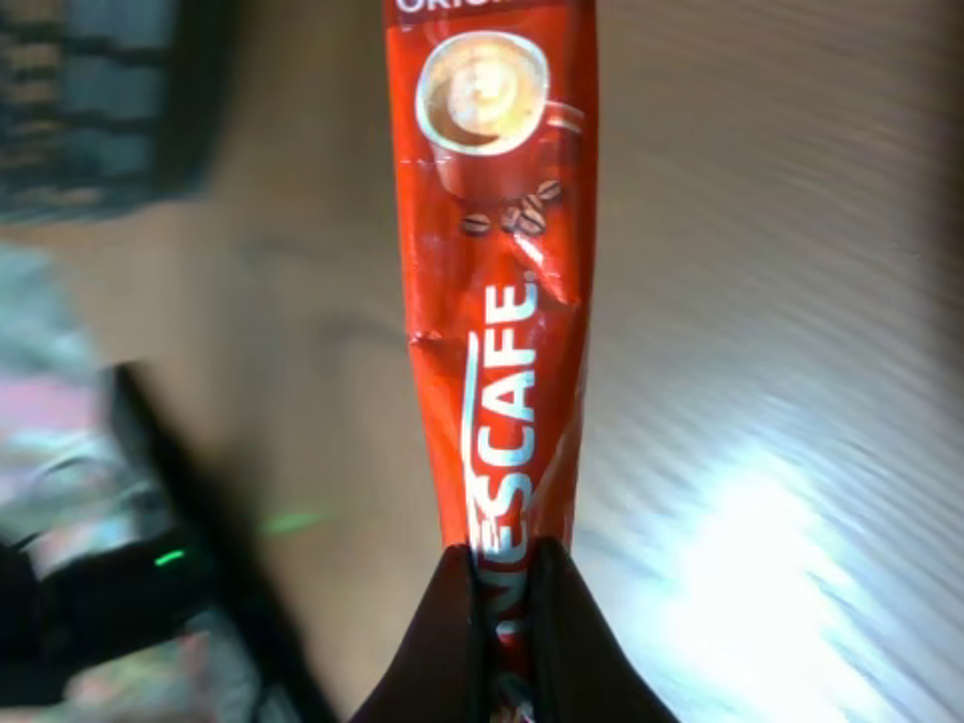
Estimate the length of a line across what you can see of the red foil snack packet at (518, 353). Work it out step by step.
True size ≈ 2.2 cm
Edges: (412, 357), (583, 352)
Apparent size = √((583 - 412)² + (357 - 352)²) = 171 px
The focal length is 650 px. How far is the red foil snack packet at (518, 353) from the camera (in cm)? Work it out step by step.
Depth = focal length × true size / apparent size = 650 × 2.2 / 171 = 8.4 cm
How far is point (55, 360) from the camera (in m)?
0.872
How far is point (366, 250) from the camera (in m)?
0.291
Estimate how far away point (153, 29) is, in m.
0.332
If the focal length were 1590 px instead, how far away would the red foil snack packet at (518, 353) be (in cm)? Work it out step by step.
Depth = focal length × true size / apparent size = 1590 × 2.2 / 171 = 20.5 cm
